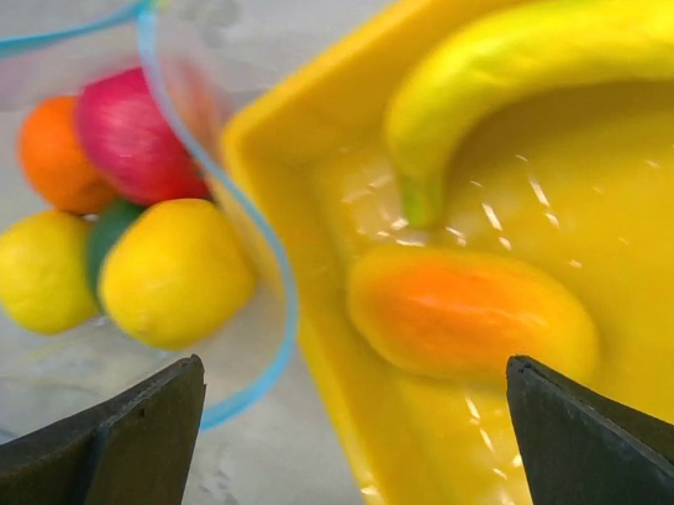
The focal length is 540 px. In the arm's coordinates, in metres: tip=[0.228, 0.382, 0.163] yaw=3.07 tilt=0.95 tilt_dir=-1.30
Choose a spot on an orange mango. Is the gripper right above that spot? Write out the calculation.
Orange mango: pixel (454, 310)
Going straight down, the gripper lands at: (447, 359)
Gap right in the picture ≈ 0.005 m
Gap up in the picture ≈ 0.021 m
Picture right, in the arm's axes = (cos(yaw), sin(yaw)) = (cos(3.07), sin(3.07)) = (-0.997, 0.072)
Picture up, in the arm's axes = (-sin(yaw), cos(yaw)) = (-0.072, -0.997)
Move = gap right · picture right + gap up · picture up = 0.005 · (-0.997, 0.072) + 0.021 · (-0.072, -0.997) = (-0.006, -0.021) m
Target = tip + move = (0.228, 0.382) + (-0.006, -0.021) = (0.222, 0.361) m
Distance to move = √((-0.006)² + (-0.021)²) = 0.022 m
Lined up (within 0.02 m)? 0.022 ≥ 0.02, so no
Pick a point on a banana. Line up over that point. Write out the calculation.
Banana: pixel (596, 36)
Going straight down, the gripper lands at: (447, 359)
Gap right in the picture ≈ 0.064 m
Gap up in the picture ≈ 0.119 m
Picture right, in the arm's axes = (cos(yaw), sin(yaw)) = (cos(3.07), sin(3.07)) = (-0.997, 0.072)
Picture up, in the arm's axes = (-sin(yaw), cos(yaw)) = (-0.072, -0.997)
Move = gap right · picture right + gap up · picture up = 0.064 · (-0.997, 0.072) + 0.119 · (-0.072, -0.997) = (-0.072, -0.114) m
Target = tip + move = (0.228, 0.382) + (-0.072, -0.114) = (0.156, 0.268) m
Distance to move = √((-0.072)² + (-0.114)²) = 0.135 m
Lined up to begin with (within 0.02 m)? 0.135 ≥ 0.02, so no
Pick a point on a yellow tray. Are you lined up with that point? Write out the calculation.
Yellow tray: pixel (422, 429)
Going straight down, the gripper lands at: (447, 359)
Gap right in the picture ≈ -0.027 m
Gap up in the picture ≈ -0.041 m
Picture right, in the arm's axes = (cos(yaw), sin(yaw)) = (cos(3.07), sin(3.07)) = (-0.997, 0.072)
Picture up, in the arm's axes = (-sin(yaw), cos(yaw)) = (-0.072, -0.997)
Move = gap right · picture right + gap up · picture up = -0.027 · (-0.997, 0.072) + (-0.041) · (-0.072, -0.997) = (0.030, 0.039) m
Target = tip + move = (0.228, 0.382) + (0.030, 0.039) = (0.258, 0.421) m
Distance to move = √(0.030² + 0.039²) = 0.049 m
Lined up (within 0.02 m)? 0.049 ≥ 0.02, so no
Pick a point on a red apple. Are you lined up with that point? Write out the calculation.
Red apple: pixel (135, 150)
Going straight down, the gripper lands at: (447, 359)
Gap right in the picture ≈ -0.140 m
Gap up in the picture ≈ 0.099 m
Picture right, in the arm's axes = (cos(yaw), sin(yaw)) = (cos(3.07), sin(3.07)) = (-0.997, 0.072)
Picture up, in the arm's axes = (-sin(yaw), cos(yaw)) = (-0.072, -0.997)
Move = gap right · picture right + gap up · picture up = -0.140 · (-0.997, 0.072) + 0.099 · (-0.072, -0.997) = (0.132, -0.109) m
Target = tip + move = (0.228, 0.382) + (0.132, -0.109) = (0.360, 0.273) m
Distance to move = √(0.132² + (-0.109)²) = 0.171 m
Lined up (within 0.02 m)? 0.171 ≥ 0.02, so no
